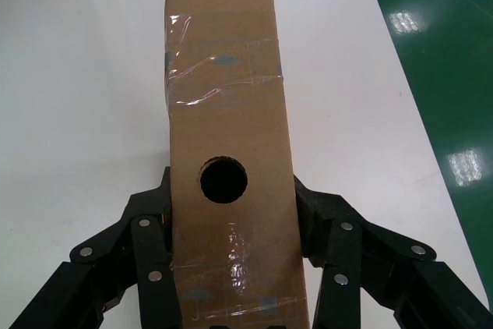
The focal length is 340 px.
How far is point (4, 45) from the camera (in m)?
0.390
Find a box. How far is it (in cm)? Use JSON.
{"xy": [239, 278], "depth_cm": 12.5}
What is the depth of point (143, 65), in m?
0.401
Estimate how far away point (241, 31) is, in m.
0.151
